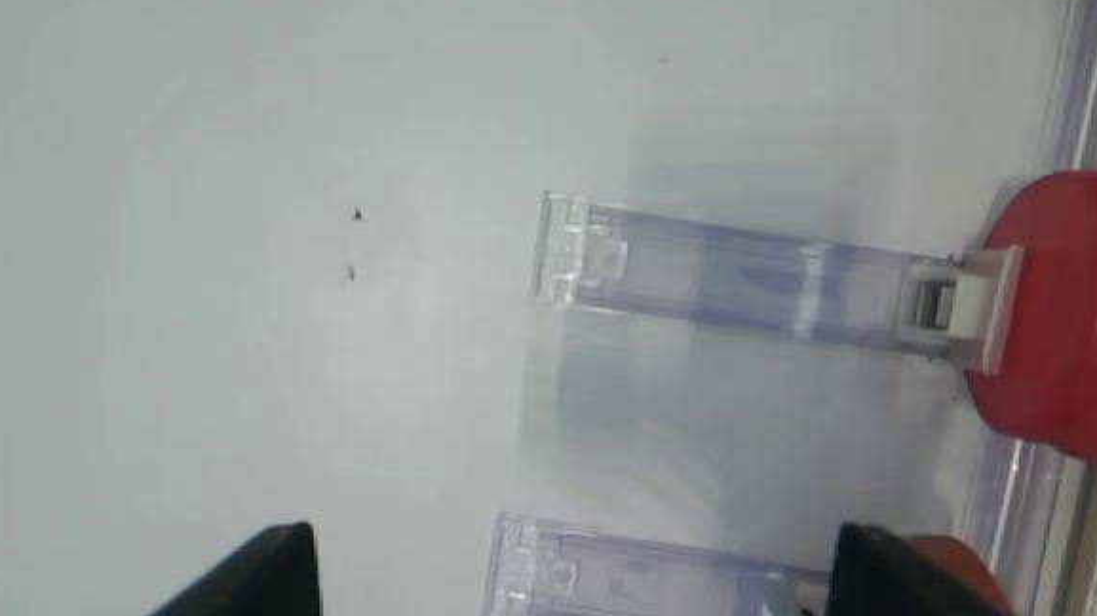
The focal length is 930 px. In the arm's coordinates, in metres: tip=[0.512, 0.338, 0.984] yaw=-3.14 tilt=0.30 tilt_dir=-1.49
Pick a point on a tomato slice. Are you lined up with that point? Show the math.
Tomato slice: pixel (1082, 341)
Where the gripper would land: (581, 382)
Gap right in the picture: about 0.132 m
Gap up in the picture: about 0.019 m
Picture right, in the arm's axes = (cos(yaw), sin(yaw)) = (cos(-3.14), sin(-3.14)) = (-1.000, -0.002)
Picture up, in the arm's axes = (-sin(yaw), cos(yaw)) = (0.002, -1.000)
Move = gap right * picture right + gap up * picture up = 0.132 * (-1.000, -0.002) + 0.019 * (0.002, -1.000) = (-0.132, -0.019) m
New position = tip + move = (0.512, 0.338) + (-0.132, -0.019) = (0.380, 0.319) m
Distance to move = sqrt((-0.132)^2 + (-0.019)^2) = 0.133 m
Lined up (within 0.02 m)? 0.133 >= 0.02, so no
